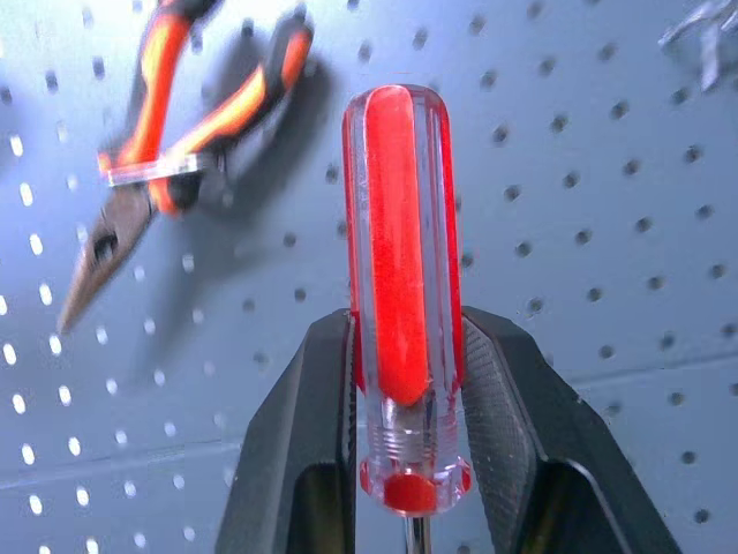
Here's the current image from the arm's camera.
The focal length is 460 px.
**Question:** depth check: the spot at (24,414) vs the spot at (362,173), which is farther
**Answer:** spot at (24,414)

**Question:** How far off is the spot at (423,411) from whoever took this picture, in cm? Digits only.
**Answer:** 8.6

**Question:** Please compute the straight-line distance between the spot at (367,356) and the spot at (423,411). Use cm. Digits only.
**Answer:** 1.5

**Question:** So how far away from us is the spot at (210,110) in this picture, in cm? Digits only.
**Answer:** 18.6

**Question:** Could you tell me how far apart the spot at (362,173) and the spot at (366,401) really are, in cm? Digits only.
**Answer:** 4.5

